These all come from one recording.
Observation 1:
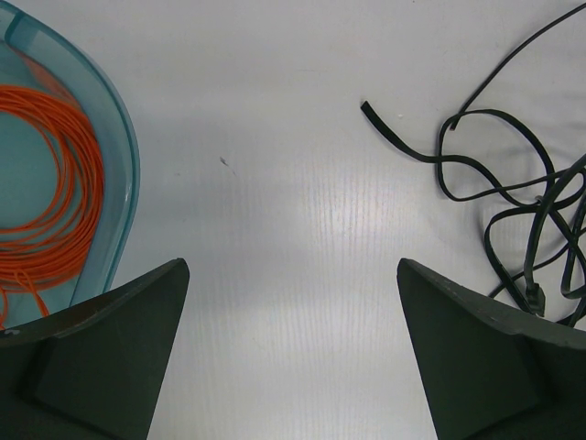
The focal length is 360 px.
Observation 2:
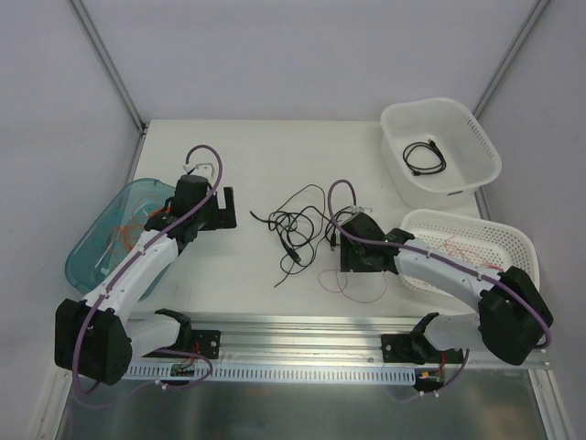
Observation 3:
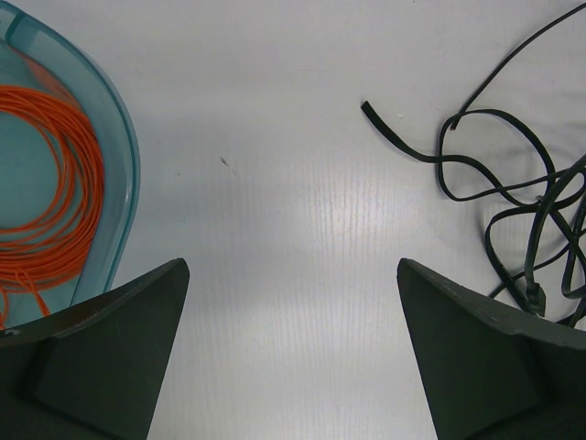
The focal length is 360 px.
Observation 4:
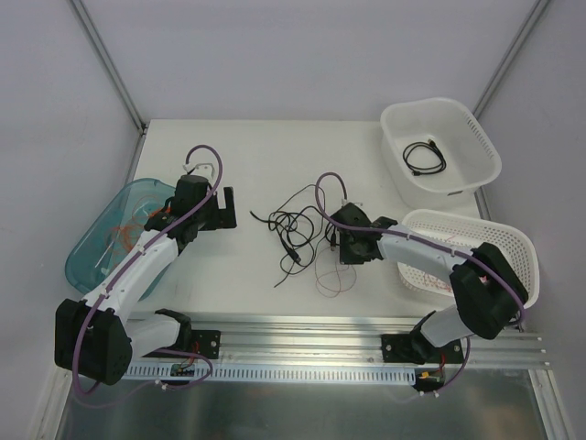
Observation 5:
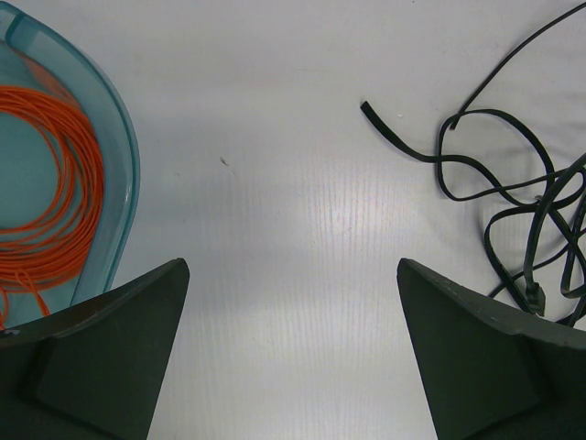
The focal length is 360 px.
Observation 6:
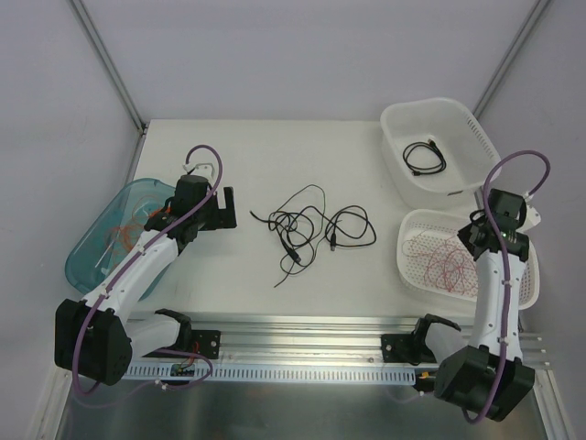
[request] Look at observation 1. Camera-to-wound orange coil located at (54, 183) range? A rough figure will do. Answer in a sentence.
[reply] The z-distance from the camera to the wound orange coil located at (54, 183) is 239 mm.
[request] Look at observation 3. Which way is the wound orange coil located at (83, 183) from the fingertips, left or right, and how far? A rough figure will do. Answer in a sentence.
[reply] The side offset from the fingertips to the wound orange coil located at (83, 183) works out to 142 mm left.
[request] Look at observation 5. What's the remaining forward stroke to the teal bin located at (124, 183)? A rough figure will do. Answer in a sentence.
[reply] The forward distance from the fingertips along the gripper's axis to the teal bin located at (124, 183) is 42 mm.
